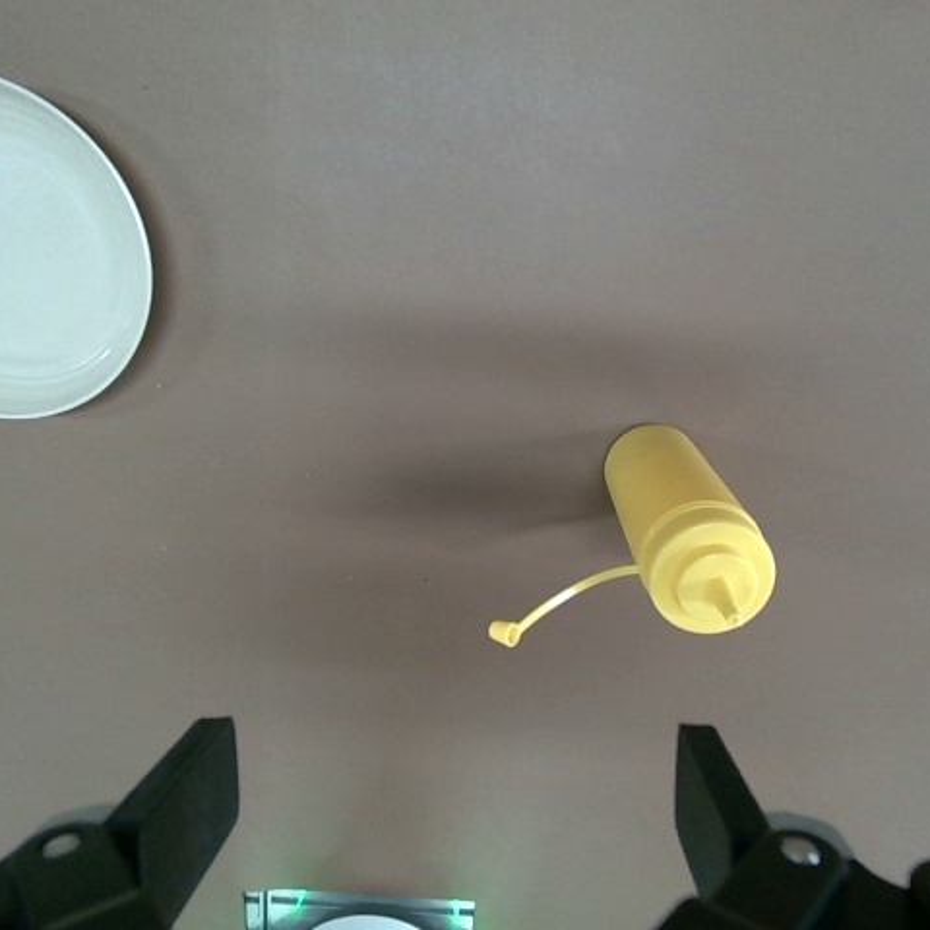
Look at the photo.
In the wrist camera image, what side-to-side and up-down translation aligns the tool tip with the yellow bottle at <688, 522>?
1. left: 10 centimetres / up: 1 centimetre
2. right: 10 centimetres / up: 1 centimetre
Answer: 2
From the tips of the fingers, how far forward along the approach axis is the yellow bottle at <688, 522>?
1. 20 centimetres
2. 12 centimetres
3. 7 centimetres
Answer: 1
